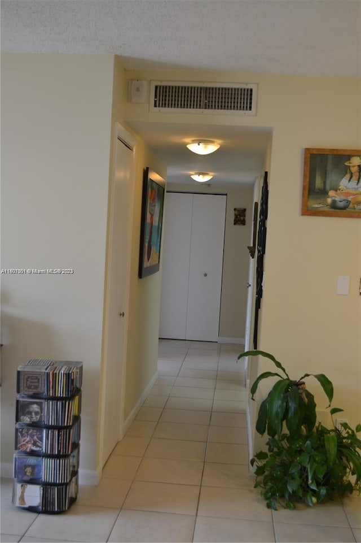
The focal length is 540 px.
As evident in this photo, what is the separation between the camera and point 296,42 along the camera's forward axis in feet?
8.93

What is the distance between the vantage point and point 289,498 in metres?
2.98

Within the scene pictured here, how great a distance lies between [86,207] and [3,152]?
0.58 meters

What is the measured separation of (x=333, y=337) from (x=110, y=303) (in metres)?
1.39

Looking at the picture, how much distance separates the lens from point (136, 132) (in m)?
3.69

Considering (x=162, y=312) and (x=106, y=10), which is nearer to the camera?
(x=106, y=10)

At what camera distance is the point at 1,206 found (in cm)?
314

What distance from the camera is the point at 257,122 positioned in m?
3.29

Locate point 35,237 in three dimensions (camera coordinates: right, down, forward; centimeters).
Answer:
(-85, -20, 315)

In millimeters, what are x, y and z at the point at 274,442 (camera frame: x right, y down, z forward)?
(545, 985, 3096)

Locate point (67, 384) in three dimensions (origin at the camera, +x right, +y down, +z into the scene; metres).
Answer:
(-0.59, 0.59, 2.79)

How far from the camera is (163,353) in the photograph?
6.76 meters

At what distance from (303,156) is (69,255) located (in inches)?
60.0

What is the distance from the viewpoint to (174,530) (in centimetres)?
269

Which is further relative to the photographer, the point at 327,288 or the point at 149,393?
the point at 149,393

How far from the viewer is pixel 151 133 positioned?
3713 mm

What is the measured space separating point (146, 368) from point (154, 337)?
45 centimetres

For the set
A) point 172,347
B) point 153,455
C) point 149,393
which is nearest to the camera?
point 153,455

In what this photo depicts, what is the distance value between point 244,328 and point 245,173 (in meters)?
2.61

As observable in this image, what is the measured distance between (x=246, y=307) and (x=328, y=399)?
4.15m

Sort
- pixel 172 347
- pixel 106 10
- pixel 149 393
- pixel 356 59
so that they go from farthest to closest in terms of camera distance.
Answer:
pixel 172 347 > pixel 149 393 > pixel 356 59 > pixel 106 10

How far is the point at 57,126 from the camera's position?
311 centimetres
